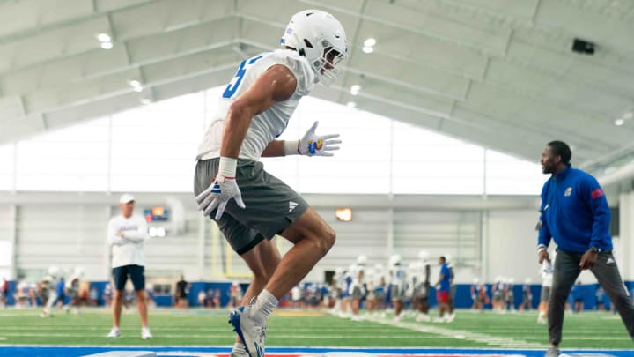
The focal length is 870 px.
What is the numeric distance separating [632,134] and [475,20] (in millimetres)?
10566

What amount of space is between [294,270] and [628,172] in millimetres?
30593

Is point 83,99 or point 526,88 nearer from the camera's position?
point 526,88

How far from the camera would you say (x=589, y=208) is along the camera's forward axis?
7.04m

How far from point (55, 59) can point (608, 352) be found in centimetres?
2150

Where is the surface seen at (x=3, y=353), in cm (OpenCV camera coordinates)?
(-244, 136, 676)

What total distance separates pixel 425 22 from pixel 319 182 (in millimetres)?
17856

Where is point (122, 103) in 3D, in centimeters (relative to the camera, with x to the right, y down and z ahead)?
(-853, -329, 3816)

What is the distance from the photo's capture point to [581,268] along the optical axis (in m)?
6.98

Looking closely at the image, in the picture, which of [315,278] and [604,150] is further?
[315,278]

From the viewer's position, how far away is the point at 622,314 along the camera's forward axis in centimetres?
692

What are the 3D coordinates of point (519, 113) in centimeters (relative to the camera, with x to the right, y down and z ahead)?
(728, -234, 3114)

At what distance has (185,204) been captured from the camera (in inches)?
1602

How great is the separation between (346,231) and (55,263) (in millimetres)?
13775

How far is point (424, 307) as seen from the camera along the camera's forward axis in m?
23.2

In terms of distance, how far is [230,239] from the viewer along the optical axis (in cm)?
503

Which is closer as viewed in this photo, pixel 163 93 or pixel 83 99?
pixel 83 99

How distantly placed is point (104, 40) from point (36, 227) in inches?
734

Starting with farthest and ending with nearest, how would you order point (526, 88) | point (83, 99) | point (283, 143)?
1. point (83, 99)
2. point (526, 88)
3. point (283, 143)

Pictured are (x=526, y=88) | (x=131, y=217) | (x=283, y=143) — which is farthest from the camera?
(x=526, y=88)

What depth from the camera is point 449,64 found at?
26.8m

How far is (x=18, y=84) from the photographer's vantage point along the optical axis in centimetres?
2794

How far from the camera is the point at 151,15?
25.3 m
